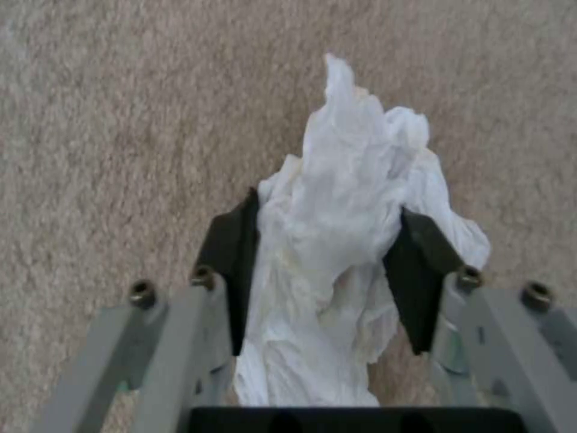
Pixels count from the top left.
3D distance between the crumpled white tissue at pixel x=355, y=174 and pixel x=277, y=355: 0.058 m
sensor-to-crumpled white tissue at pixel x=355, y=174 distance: 0.108 m
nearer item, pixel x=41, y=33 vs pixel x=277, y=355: pixel x=277, y=355
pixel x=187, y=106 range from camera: 0.131 m
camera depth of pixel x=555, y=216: 0.122 m
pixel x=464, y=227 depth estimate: 0.110 m
